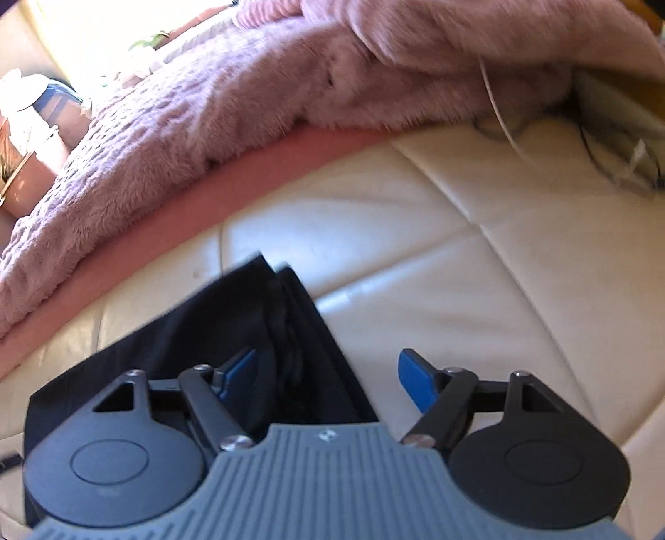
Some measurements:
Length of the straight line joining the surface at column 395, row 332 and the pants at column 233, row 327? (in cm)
10.4

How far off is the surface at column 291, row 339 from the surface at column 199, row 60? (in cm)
134.7

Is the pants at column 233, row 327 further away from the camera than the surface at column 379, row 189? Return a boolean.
False

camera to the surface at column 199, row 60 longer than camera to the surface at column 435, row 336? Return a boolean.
True

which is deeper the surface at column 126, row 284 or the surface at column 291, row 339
surface at column 126, row 284

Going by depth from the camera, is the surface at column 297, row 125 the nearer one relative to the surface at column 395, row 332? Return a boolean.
False

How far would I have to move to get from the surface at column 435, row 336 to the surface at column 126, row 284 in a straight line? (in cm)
36.2

